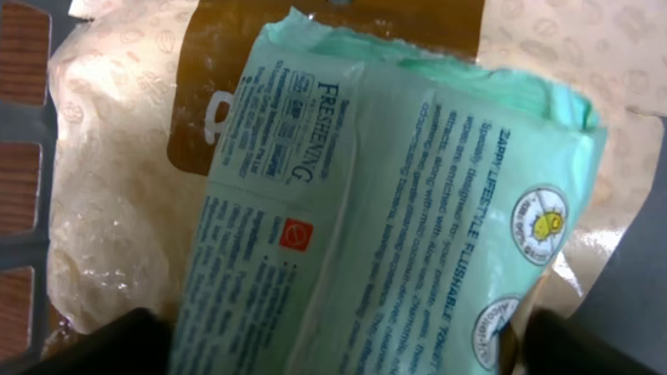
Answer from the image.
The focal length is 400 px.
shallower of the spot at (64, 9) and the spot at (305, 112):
the spot at (305, 112)
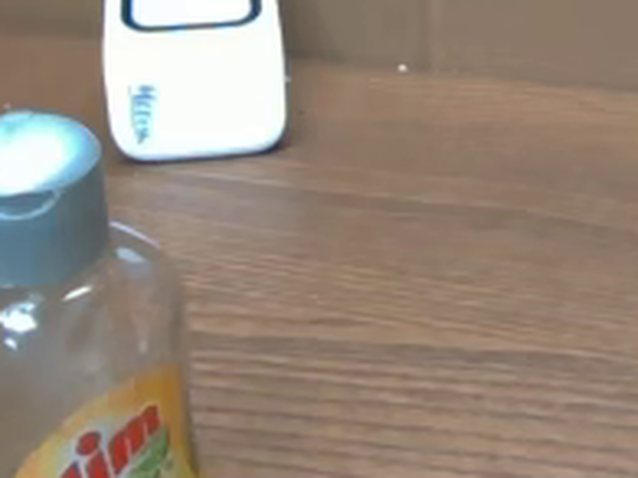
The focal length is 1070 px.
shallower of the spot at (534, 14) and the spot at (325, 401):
the spot at (325, 401)
